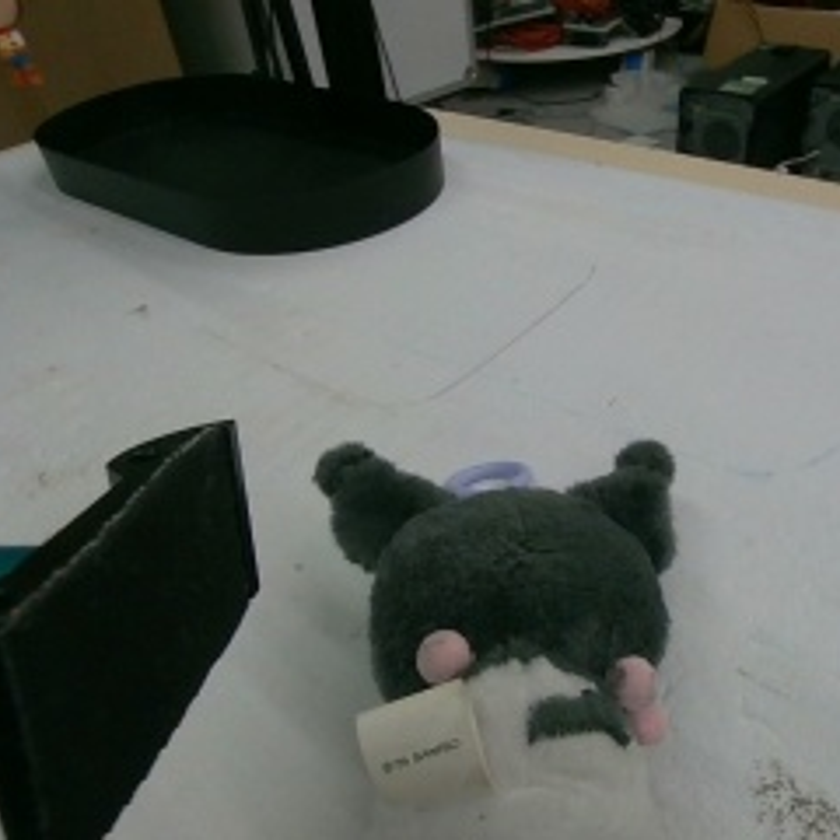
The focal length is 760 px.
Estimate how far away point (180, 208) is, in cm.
38.5
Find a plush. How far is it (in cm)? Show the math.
Location: (516, 600)
Edge pixels: (369, 640), (666, 640)
Size in the image = 666 - 369 = 297 px
Real size ≈ 6.1 cm
Depth = focal length × real size / size in the image = 760 × 6.1 / 297 = 15.6 cm
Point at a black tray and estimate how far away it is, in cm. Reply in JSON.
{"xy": [257, 166], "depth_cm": 47.8}
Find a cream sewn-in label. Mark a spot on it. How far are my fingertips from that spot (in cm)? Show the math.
Where the fingertips would meet: at (587, 477), depth ≈ 11.2 cm
Cream sewn-in label: at (418, 733), depth ≈ 11.6 cm
Forward = object depth - fingertip depth = 11.6 - 11.2 = 0.4 cm
Right of the fingertips ≈ -2.6 cm
Down from the fingertips ≈ 4.0 cm
Total distance = √(forward² + right² + down²) = √(0.4² + (-2.6)² + 4.0²) = 4.8 cm
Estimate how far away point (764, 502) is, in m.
0.225
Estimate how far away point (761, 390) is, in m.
0.267
